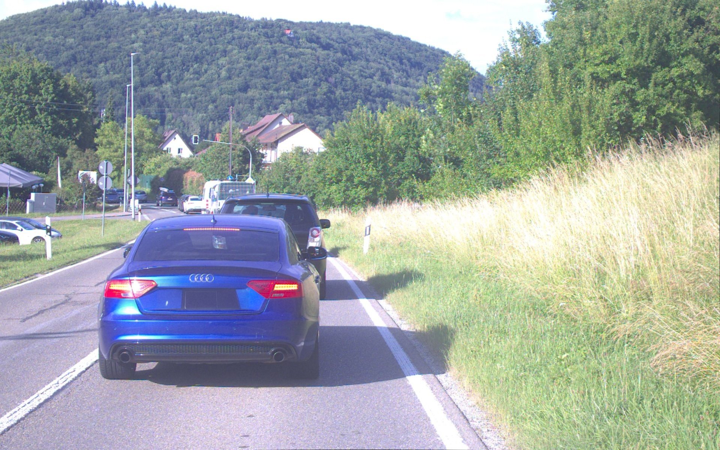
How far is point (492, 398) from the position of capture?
971cm

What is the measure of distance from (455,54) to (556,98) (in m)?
18.0

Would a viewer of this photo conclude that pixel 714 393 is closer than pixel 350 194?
Yes

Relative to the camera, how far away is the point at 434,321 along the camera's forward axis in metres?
15.1

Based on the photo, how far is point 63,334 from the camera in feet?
47.1

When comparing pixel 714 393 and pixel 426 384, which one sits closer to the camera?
pixel 714 393

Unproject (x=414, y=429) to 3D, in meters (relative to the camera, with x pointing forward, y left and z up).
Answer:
(8.63, -0.38, -1.39)

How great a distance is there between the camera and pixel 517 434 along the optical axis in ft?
27.4

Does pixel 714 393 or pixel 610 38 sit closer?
pixel 714 393

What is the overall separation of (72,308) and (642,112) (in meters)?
26.8

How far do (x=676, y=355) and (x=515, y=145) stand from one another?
29.4 meters

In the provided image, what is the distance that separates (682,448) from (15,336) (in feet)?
30.0

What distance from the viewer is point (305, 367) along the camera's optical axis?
1018 centimetres

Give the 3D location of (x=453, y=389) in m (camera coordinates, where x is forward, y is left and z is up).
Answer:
(10.63, -0.79, -1.39)

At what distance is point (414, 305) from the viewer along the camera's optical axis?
17588 millimetres

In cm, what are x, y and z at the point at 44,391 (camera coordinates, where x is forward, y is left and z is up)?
(1012, 246, -134)

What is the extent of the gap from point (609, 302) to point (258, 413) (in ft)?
19.6

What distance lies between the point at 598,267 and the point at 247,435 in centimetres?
750

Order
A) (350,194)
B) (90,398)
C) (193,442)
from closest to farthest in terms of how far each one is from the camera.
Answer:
(193,442) < (90,398) < (350,194)

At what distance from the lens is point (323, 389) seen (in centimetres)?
1032

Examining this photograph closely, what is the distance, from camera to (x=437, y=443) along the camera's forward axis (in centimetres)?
807

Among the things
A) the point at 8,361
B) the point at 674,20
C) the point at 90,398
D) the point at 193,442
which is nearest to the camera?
the point at 193,442

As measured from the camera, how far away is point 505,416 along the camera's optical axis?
8.81m
